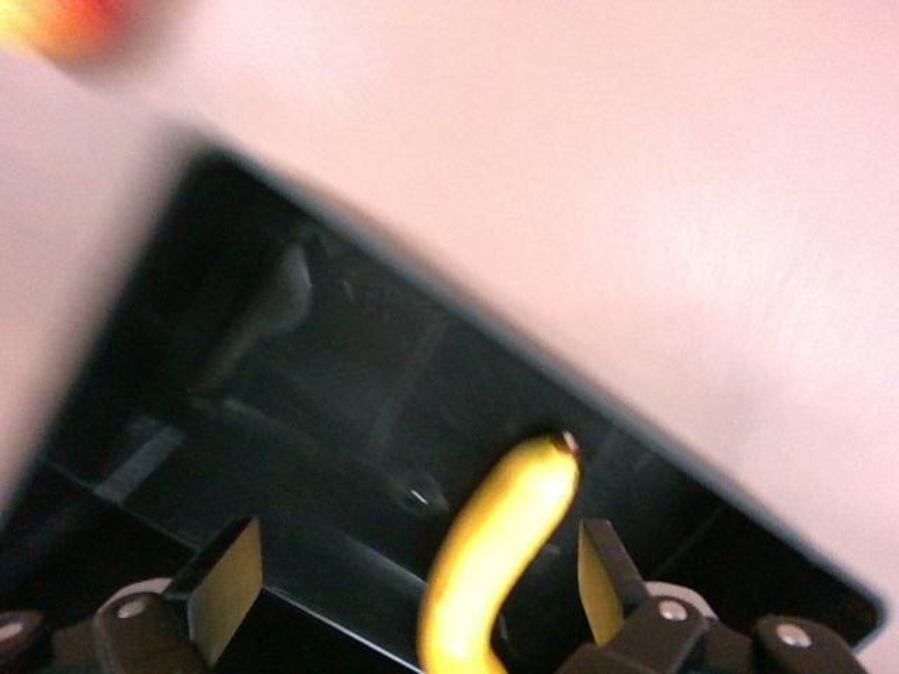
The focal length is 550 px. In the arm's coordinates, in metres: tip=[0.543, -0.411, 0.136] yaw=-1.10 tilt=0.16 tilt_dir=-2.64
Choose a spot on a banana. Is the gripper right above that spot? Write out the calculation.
Banana: at (526, 494)
Spot straight below the gripper: (433, 396)
Gap right in the image ≈ 0.045 m
Gap up in the image ≈ -0.037 m
Image right, in the arm's axes = (cos(yaw), sin(yaw)) = (cos(-1.10), sin(-1.10)) = (0.454, -0.891)
Image up, in the arm's axes = (-sin(yaw), cos(yaw)) = (0.891, 0.454)
Move = gap right × image right + gap up × image up = 0.045 × (0.454, -0.891) + (-0.037) × (0.891, 0.454) = (-0.013, -0.057) m
Target = tip + move = (0.543, -0.411) + (-0.013, -0.057) = (0.530, -0.468) m
Length of the move = √((-0.013)² + (-0.057)²) = 0.058 m
Lined up (within 0.02 m)? 0.058 ≥ 0.02, so no
